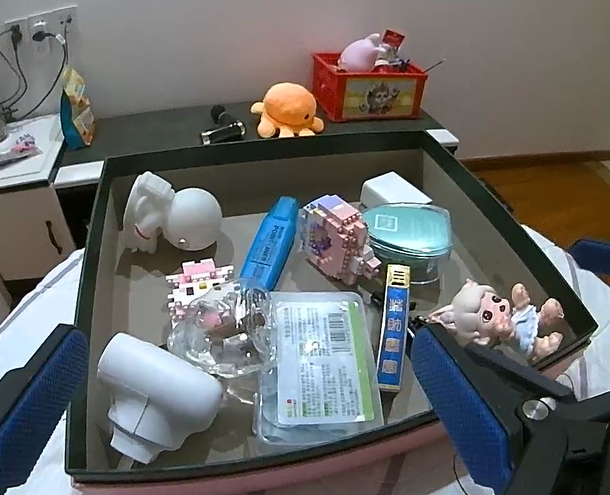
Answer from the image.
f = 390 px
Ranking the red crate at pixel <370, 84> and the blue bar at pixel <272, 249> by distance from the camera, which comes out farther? the red crate
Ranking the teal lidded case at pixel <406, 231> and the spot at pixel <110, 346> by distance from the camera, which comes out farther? the teal lidded case at pixel <406, 231>
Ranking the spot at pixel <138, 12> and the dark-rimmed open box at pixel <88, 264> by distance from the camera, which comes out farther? the spot at pixel <138, 12>
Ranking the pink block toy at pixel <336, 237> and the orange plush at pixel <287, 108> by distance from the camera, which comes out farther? the orange plush
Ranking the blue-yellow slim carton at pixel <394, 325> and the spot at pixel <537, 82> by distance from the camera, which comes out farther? the spot at pixel <537, 82>
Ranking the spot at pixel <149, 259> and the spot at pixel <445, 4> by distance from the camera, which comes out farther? the spot at pixel <445, 4>
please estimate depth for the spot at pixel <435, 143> approx. 328 millimetres
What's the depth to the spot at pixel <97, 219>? approx. 226 millimetres
